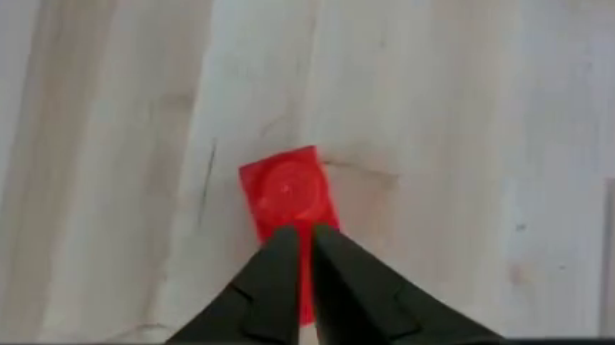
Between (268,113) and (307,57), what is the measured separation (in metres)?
0.030

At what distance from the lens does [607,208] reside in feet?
0.668

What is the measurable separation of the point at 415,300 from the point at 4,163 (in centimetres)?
18.7

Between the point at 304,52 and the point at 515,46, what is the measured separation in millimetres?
93

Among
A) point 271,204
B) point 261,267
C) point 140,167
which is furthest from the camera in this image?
point 140,167

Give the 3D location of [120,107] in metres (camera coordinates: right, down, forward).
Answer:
(-0.080, -0.028, 0.193)

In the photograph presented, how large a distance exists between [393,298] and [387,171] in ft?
0.430

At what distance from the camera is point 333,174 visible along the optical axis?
19.6 cm

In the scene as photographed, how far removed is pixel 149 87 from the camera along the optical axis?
0.642ft

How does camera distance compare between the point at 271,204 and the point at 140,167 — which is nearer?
the point at 271,204

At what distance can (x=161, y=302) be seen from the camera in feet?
0.602

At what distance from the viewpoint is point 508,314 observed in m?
0.194

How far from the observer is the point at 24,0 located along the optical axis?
197mm

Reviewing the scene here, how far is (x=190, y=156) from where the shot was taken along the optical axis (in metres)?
0.193

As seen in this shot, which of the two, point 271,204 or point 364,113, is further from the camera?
point 364,113

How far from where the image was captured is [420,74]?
0.206m

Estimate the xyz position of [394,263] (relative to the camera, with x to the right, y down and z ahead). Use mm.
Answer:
(35, 37, 193)

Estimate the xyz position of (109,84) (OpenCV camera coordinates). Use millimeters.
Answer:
(-86, -38, 194)

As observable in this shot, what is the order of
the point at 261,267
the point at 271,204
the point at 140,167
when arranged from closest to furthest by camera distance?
the point at 261,267 → the point at 271,204 → the point at 140,167

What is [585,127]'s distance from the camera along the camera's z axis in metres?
0.208

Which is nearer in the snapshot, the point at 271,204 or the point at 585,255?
the point at 271,204

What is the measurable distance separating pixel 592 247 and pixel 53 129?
0.760 feet

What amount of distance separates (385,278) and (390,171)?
124 mm
